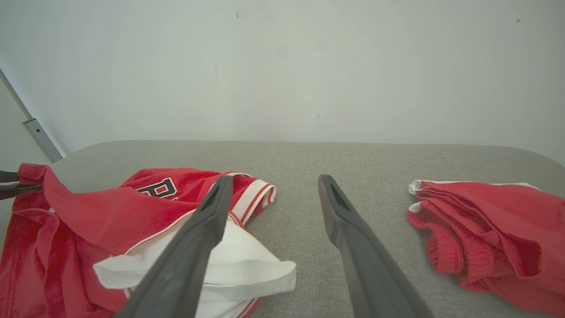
Find the difference in distance from the camera, the surface at <204, 33> versus the garment at <88, 212>. -> ~28.2 cm
Where along the depth axis is the surface at <357, 242>, counting from the camera? -> ~7.2 cm
Less than 84 cm between the lens and the surface at <307, 157>? Write 1 for yes and 0 for no. -> 1
what's the real distance the surface at <325, 139> to the garment at <88, 212> -> ~49.0 cm
How far do you reckon the surface at <357, 242> is from the surface at <397, 94>? -> ~50.0 cm
From where this photo was taken, how far away is the surface at <397, 94>? -> ~47.9 cm
What's the distance between the surface at <204, 33> and the surface at <307, 157>? -> ~39.9 cm
